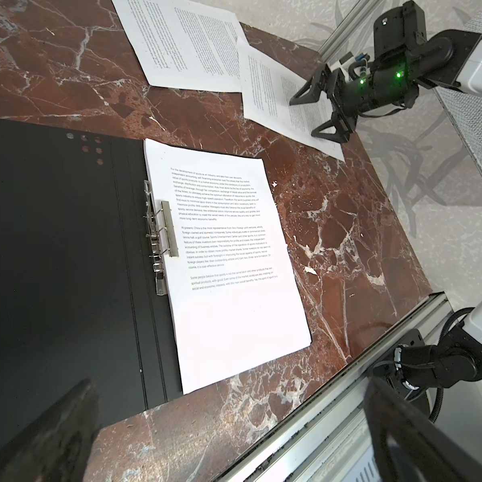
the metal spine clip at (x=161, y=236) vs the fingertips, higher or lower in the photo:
higher
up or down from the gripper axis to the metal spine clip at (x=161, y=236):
down
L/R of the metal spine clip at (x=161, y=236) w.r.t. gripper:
left
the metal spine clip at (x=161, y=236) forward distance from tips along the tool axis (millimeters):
234
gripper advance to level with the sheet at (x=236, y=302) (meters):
0.228
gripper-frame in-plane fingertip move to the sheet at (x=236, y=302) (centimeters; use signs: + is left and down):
[-1.1, 14.4]
